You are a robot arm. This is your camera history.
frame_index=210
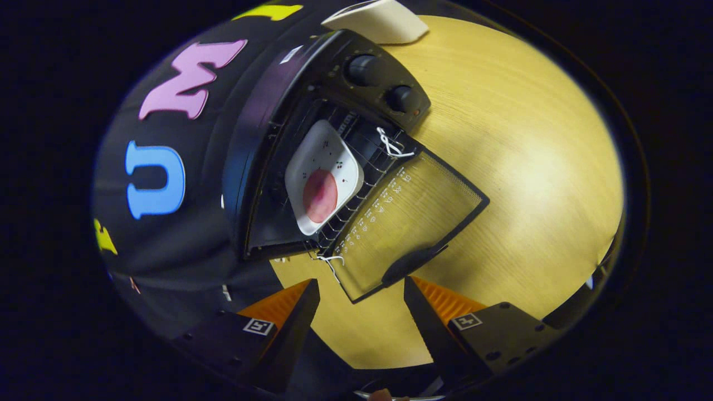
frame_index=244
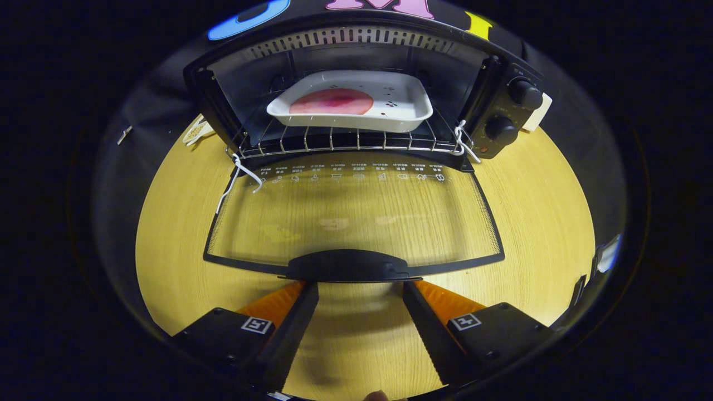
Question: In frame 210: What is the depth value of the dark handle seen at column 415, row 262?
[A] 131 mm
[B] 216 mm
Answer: [B] 216 mm

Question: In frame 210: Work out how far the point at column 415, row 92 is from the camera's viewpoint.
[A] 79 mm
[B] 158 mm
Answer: [B] 158 mm

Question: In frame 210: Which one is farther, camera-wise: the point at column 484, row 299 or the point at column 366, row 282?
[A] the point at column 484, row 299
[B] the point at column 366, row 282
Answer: [B] the point at column 366, row 282

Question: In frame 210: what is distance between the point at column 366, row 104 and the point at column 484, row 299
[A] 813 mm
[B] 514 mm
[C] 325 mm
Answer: [C] 325 mm

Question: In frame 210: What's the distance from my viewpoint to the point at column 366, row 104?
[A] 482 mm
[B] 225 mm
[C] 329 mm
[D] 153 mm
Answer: [D] 153 mm

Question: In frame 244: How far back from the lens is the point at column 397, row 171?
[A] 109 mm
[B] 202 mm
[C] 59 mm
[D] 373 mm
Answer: [B] 202 mm

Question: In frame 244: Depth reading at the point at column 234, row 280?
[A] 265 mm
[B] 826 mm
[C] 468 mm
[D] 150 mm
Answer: [D] 150 mm

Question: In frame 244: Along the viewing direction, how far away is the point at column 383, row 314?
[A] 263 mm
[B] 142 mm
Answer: [B] 142 mm

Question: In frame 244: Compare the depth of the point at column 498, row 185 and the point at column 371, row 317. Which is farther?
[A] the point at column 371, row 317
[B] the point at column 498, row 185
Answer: [B] the point at column 498, row 185

